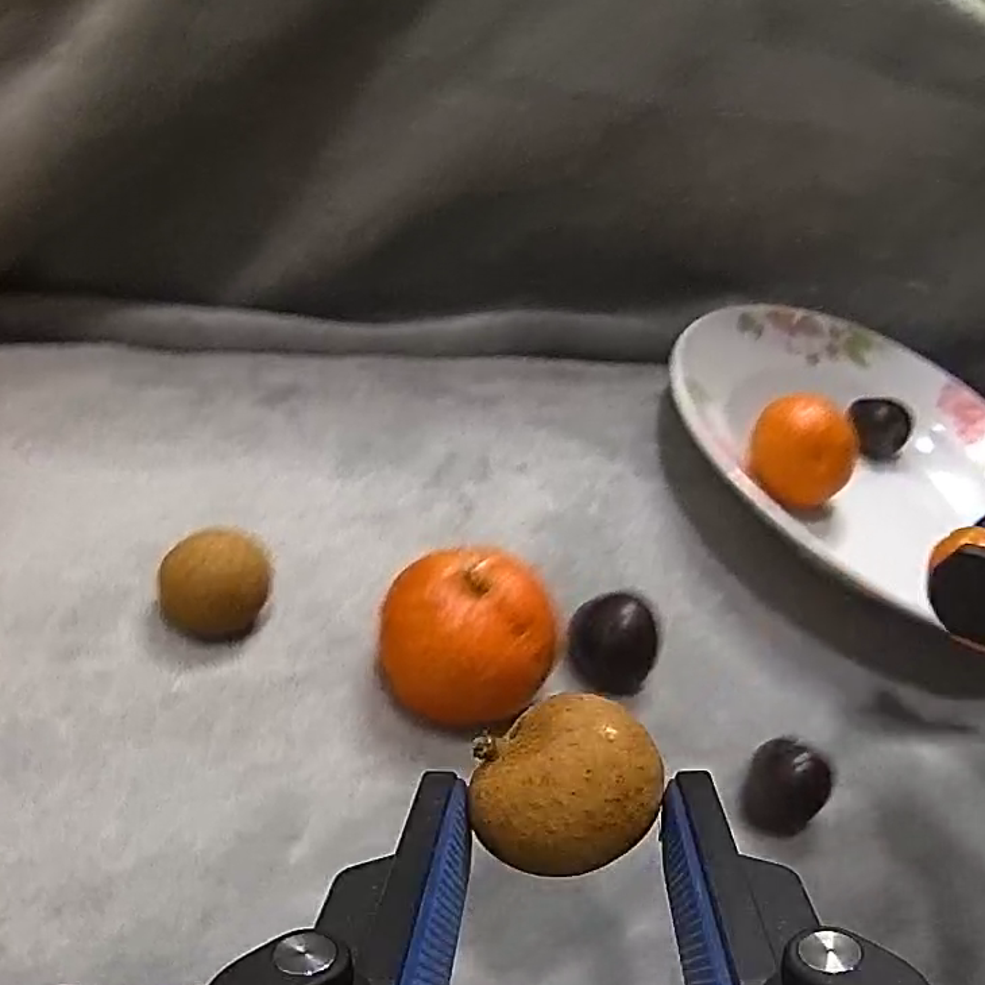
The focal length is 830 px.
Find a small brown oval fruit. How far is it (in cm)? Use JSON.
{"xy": [564, 791], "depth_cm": 11.0}
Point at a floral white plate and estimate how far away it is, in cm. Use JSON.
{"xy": [961, 462], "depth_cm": 32.2}
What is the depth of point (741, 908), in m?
0.086
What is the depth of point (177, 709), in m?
0.169
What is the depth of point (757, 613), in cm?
24.4
